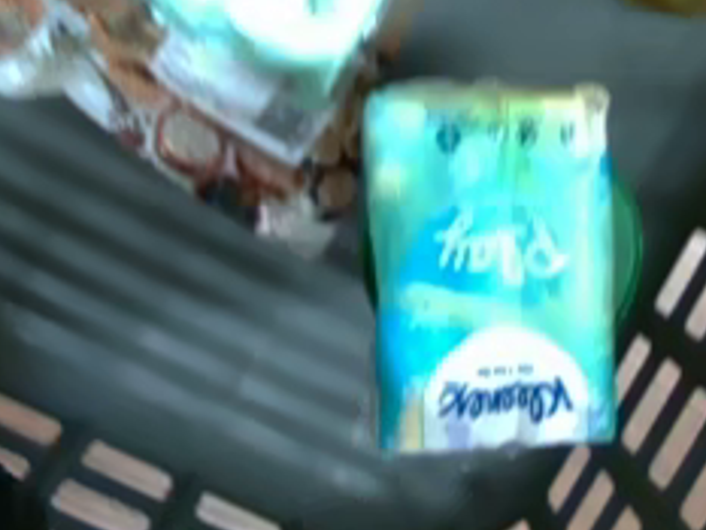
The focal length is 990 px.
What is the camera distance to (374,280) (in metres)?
0.214

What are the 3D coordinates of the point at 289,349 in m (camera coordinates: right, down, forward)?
(-0.019, 0.026, 0.320)

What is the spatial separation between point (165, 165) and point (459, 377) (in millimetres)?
124

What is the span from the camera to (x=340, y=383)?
0.321 meters

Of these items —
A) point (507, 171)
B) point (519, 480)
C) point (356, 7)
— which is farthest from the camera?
point (519, 480)

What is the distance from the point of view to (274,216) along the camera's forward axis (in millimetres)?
300

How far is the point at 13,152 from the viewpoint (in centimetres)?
31.3

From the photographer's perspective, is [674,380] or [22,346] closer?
[674,380]

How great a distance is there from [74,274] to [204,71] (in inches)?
3.35

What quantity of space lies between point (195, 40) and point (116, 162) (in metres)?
0.066

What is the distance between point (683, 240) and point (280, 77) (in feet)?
0.429

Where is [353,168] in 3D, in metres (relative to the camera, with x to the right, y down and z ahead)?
(0.001, -0.030, 0.299)

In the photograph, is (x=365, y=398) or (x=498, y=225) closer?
(x=498, y=225)

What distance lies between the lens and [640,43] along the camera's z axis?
0.973ft

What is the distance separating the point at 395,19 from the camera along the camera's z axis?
0.272 meters

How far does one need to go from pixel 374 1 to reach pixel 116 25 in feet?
0.236

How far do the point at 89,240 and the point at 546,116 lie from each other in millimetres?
172

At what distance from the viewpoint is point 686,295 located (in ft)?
0.912

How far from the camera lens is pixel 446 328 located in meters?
0.201

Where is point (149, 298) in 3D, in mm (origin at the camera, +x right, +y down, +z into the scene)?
(-61, 9, 319)

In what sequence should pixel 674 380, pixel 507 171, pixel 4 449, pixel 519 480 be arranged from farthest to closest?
pixel 519 480 → pixel 4 449 → pixel 674 380 → pixel 507 171

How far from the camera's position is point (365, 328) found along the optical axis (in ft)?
1.044

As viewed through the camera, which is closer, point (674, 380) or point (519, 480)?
point (674, 380)
